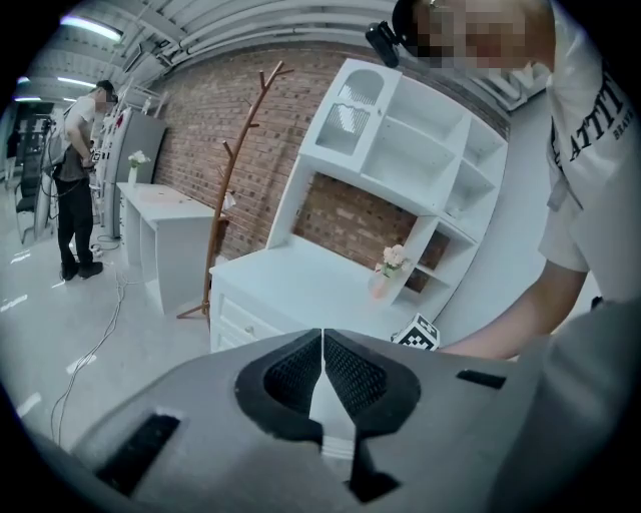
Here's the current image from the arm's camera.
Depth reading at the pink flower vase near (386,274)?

0.718 metres

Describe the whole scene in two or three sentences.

A wide-angle view over a gripper shows a bright room with a brick-patterned wall, a white hutch, a white desk and a wooden coat stand. One person in a white T-shirt is close by on the right, and another stands in the background on the left. Flowers sit on the furniture, and cables run across the pale, shiny floor.

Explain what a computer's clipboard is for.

A clipboard temporarily holds copied or cut data so that it can be pasted somewhere else.

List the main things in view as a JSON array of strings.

["gripper", "white hutch", "white desk", "wooden coat stand", "pink flowers", "white flowers", "black-and-white patterned marker", "brick-patterned wall", "cables", "ceiling lights", "two people"]

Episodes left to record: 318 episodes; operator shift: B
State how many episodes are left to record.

There are 318 episodes left to record.

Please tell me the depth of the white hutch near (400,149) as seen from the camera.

0.711 metres

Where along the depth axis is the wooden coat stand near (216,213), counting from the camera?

0.679 metres

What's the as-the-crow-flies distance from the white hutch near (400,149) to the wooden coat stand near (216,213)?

1.068 metres

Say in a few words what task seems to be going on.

Possibly recording gripper demonstrations near a hutch

